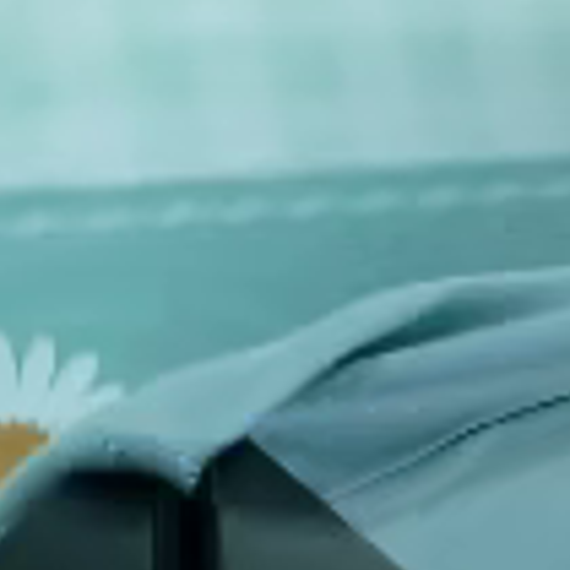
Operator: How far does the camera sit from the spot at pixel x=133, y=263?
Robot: Maybe 603 millimeters.
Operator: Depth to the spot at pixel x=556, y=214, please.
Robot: Its depth is about 674 millimeters.
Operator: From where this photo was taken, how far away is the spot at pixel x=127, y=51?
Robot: 637 millimeters from the camera.
